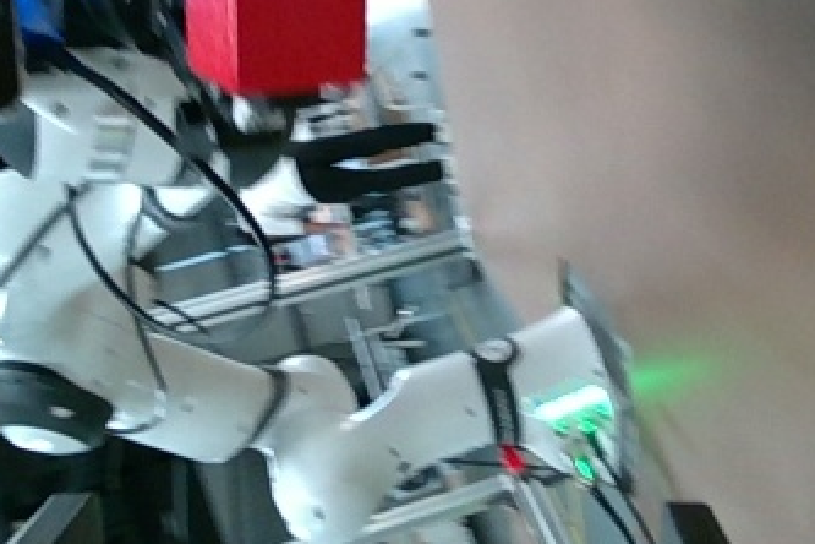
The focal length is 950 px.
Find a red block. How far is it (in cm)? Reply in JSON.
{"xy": [304, 28], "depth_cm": 32.8}
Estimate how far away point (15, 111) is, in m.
0.412
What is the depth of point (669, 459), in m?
0.976
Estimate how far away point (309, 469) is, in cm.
98.9
